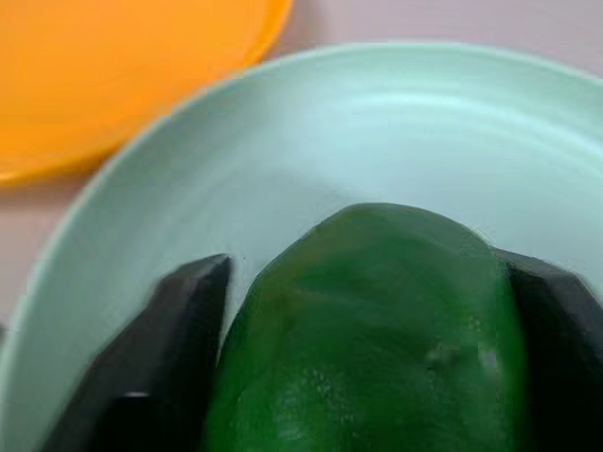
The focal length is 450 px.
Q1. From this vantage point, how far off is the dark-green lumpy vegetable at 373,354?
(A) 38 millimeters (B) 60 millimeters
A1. B

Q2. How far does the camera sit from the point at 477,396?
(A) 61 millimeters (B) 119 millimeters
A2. A

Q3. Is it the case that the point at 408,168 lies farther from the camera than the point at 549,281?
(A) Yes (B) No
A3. A

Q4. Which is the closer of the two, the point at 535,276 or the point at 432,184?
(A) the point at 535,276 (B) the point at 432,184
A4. A

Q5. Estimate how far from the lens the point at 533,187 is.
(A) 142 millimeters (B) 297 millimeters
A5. A

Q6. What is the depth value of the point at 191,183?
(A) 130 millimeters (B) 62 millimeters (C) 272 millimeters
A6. A

